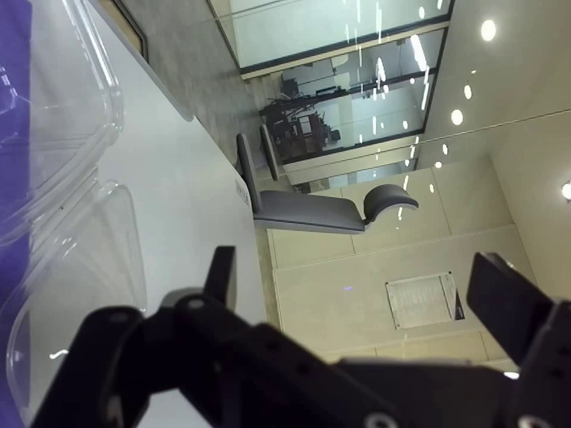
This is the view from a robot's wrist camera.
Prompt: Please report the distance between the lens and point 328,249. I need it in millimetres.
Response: 5241 millimetres

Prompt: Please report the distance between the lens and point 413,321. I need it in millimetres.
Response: 4823 millimetres

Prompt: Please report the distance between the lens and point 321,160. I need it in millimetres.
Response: 6664 millimetres

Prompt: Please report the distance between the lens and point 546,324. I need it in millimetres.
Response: 108 millimetres

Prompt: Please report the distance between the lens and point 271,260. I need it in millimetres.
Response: 5312 millimetres

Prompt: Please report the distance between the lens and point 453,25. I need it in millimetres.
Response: 5175 millimetres

